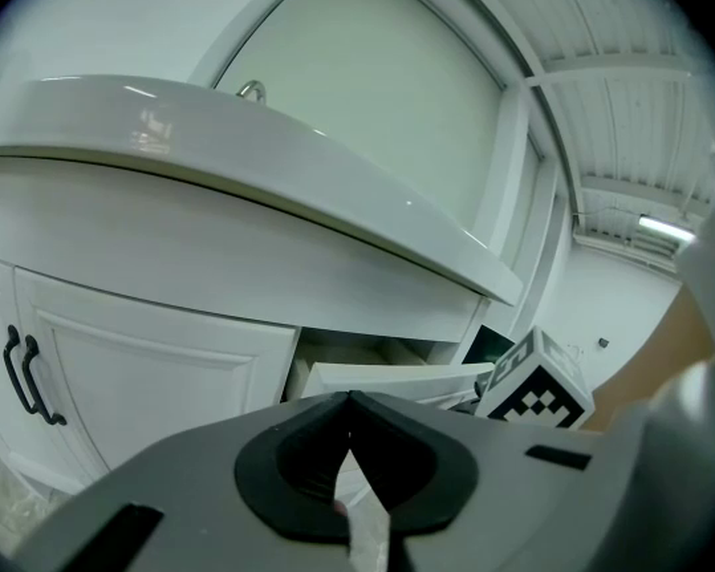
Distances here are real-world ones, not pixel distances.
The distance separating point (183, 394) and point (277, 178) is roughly 21 cm.
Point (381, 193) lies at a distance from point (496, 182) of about 152 cm.
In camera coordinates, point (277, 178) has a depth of 10 cm.
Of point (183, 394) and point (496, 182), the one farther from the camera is point (496, 182).
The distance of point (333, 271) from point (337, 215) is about 6 cm.
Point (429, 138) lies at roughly 90 cm from the camera.
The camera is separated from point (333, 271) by 17 cm.
